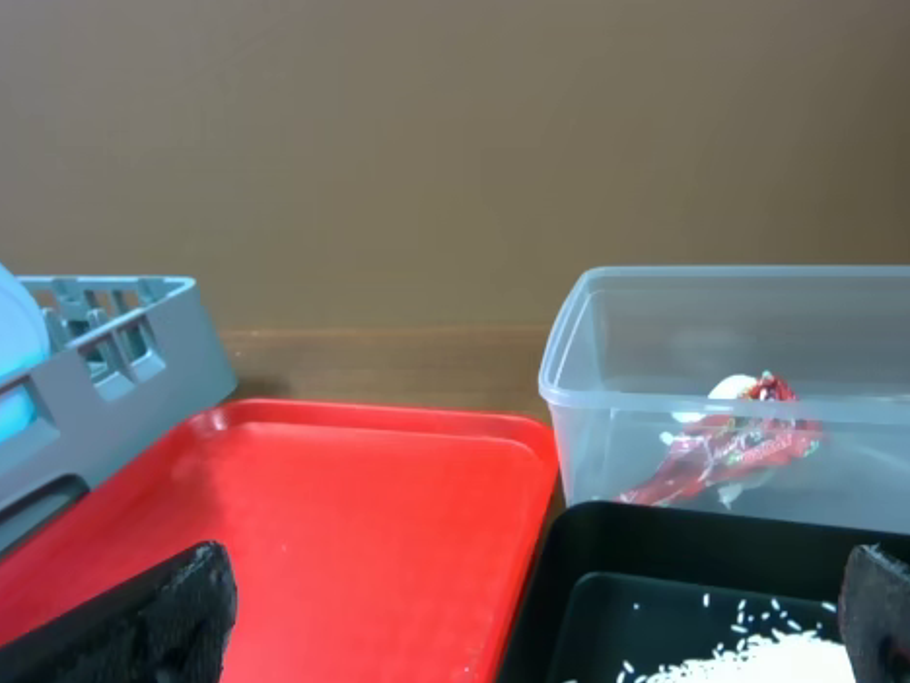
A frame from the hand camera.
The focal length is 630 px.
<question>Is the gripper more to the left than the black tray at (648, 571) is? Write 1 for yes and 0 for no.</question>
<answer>1</answer>
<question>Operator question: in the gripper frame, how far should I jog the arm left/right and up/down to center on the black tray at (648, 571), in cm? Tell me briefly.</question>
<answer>You'd move 5.7 centimetres right and 17.3 centimetres down.</answer>
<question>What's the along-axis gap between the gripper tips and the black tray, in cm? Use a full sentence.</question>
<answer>The axial distance from the jaws to the black tray is 17.8 centimetres.</answer>
